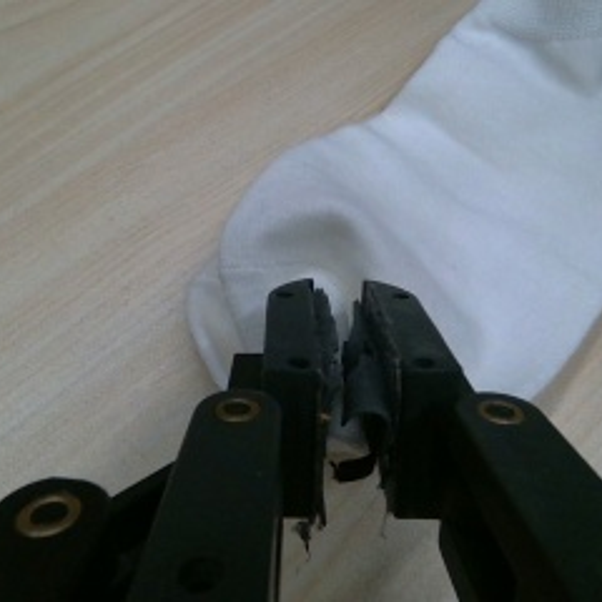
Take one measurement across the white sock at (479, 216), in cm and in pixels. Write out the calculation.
Real span ≈ 8.3 cm
Endpoints: (375, 118), (592, 322)
Span in pixels = √((592 − 375)² + (322 − 118)²) = 298 px
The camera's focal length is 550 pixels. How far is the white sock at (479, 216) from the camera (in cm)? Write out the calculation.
Depth = focal length × real span / span in pixels = 550 × 8.3 / 298 = 15.3 cm
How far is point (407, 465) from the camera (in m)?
0.076
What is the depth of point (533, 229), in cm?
14.3
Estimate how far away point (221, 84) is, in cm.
17.1
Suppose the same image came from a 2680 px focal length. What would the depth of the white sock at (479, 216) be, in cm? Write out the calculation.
Depth = focal length × real span / span in pixels = 2680 × 8.3 / 298 = 74.6 cm
